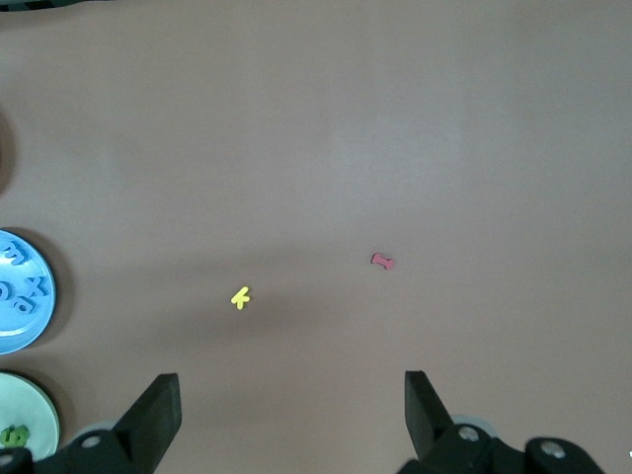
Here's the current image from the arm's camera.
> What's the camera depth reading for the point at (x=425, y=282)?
Close to 59.9 cm.
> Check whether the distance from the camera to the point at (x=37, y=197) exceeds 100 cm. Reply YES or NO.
NO.
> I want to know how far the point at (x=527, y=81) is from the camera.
The camera is 56.8 cm from the point at (x=527, y=81).
